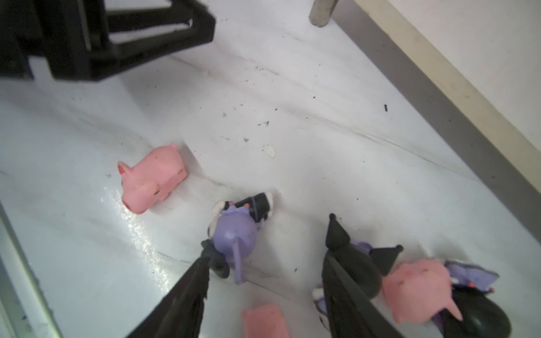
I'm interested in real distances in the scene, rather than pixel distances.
The vector from point column 470, row 195 to point column 349, row 219 has a length of 13.0 cm.
The vector from point column 160, row 191 to point column 216, row 145 has a length of 5.6 cm.
The vector from point column 345, row 95 to point column 303, row 190 has a length of 10.7 cm.
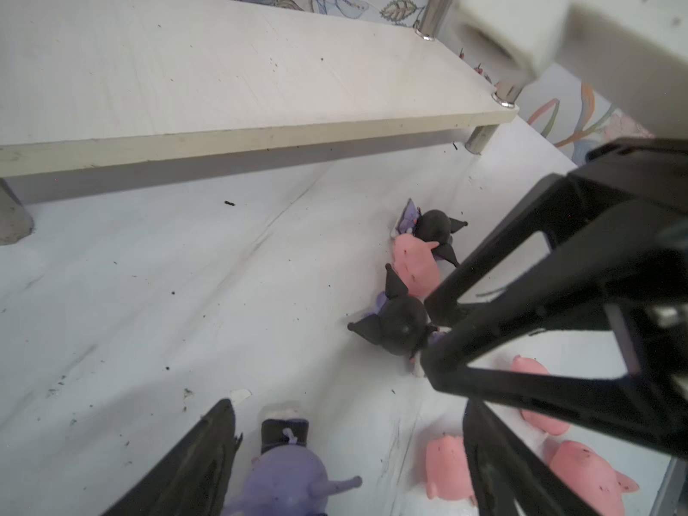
The vector from point column 665, row 175 to point column 277, row 231 has a length of 20.7 cm.
The vector from point column 421, row 416 to point column 221, row 137 has a length of 20.4 cm.
The vector from point column 545, row 141 to point column 494, row 302 has a length of 54.5 cm.
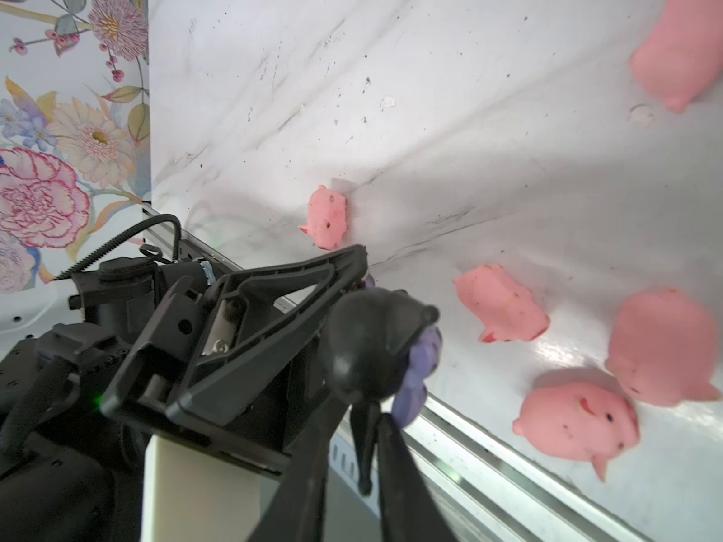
The vector from point column 46, row 460 to point column 44, row 480 has a length of 1.3 cm.
The vector from point column 239, row 285 to point column 471, row 134 has a length of 15.3 cm.
The vector from point column 437, row 304 to point column 647, row 436 has a length of 11.3 cm.
